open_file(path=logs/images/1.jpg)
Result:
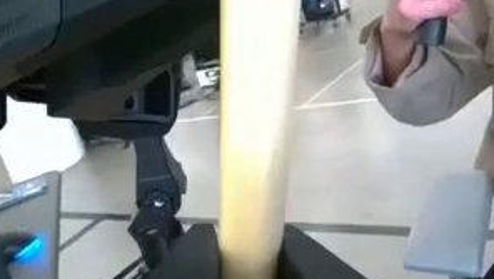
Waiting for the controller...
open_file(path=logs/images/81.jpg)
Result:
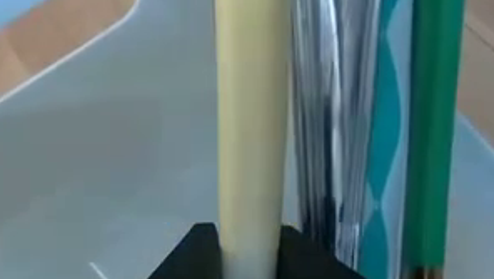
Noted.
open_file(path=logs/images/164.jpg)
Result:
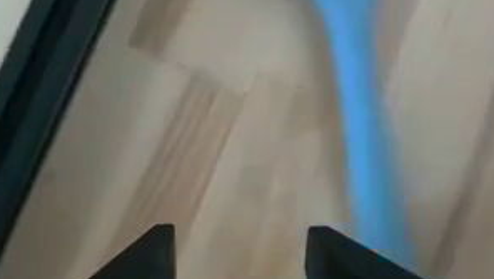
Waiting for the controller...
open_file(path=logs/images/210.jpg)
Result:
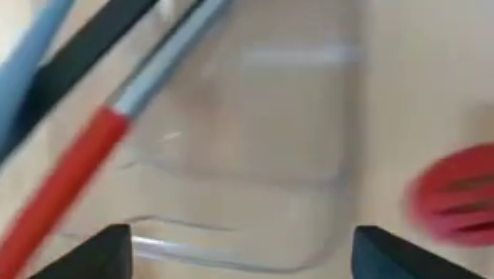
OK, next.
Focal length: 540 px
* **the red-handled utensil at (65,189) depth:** 0.26 meters
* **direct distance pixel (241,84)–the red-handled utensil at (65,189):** 0.13 meters
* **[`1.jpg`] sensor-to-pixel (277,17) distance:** 0.08 meters
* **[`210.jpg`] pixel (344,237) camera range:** 0.33 meters
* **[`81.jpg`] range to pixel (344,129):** 0.10 meters
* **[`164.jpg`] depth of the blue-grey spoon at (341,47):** 0.17 meters
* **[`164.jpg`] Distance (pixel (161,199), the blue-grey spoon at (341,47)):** 0.08 meters
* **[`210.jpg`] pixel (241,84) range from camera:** 0.34 meters
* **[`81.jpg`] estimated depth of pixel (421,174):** 0.11 meters
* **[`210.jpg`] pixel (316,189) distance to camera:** 0.33 meters
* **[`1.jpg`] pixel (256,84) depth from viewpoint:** 0.08 meters
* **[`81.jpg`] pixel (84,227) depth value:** 0.16 meters
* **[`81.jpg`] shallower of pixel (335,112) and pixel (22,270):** pixel (335,112)
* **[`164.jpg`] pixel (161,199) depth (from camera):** 0.17 meters
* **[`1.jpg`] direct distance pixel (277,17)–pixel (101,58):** 0.06 meters
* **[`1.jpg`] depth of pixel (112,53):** 0.12 meters
